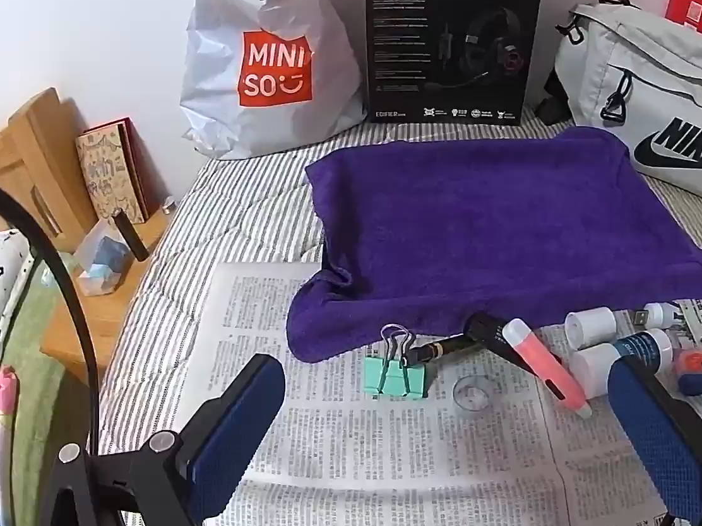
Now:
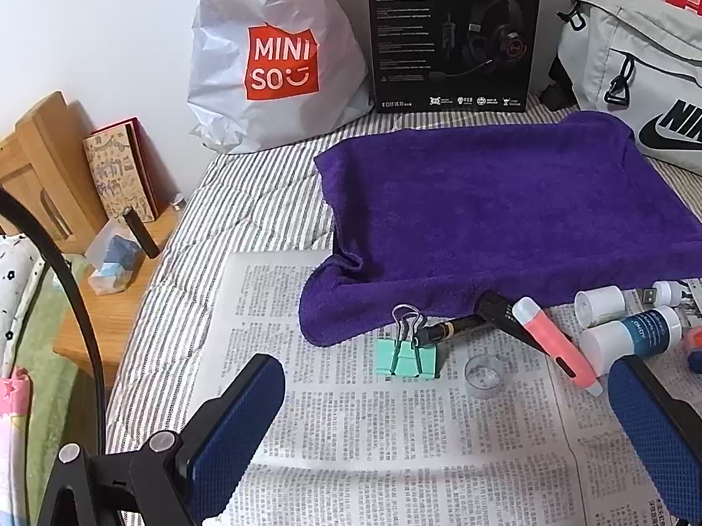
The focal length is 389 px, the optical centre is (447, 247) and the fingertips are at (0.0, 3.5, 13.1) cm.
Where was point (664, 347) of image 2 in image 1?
[655, 369]
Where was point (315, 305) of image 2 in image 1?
[303, 321]
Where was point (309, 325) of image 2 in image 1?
[297, 340]
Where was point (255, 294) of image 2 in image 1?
[243, 306]
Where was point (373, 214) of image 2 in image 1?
[364, 228]
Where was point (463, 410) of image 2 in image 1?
[450, 430]
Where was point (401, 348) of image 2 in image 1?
[389, 367]
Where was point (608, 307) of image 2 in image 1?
[598, 329]
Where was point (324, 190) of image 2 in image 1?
[315, 202]
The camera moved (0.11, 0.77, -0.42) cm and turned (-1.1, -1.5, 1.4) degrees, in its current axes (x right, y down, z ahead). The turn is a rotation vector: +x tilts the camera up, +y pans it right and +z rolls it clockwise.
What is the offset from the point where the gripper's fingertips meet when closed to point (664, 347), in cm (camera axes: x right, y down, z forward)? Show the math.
Same point in image 1: (655, 369)
Lens distortion: too large to triangulate
Depth ~ 24.7 cm
Right of the camera ~ 16.0 cm
Down from the camera ~ 7.4 cm
Offset = (right, down, depth) - fingertips = (16.0, 7.4, 24.7) - (0.0, 3.5, 13.1) = (16.0, 3.9, 11.6) cm
If I closed now, would that point be between the fingertips? no
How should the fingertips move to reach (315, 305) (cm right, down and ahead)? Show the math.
Same point in image 1: (303, 321)
Lens distortion: too large to triangulate
Depth ~ 26.4 cm
Right of the camera ~ -9.4 cm
Down from the camera ~ 4.2 cm
Offset = (right, down, depth) - fingertips = (-9.4, 4.2, 26.4) - (0.0, 3.5, 13.1) = (-9.4, 0.7, 13.3) cm
If I closed now, would that point be between the fingertips? no
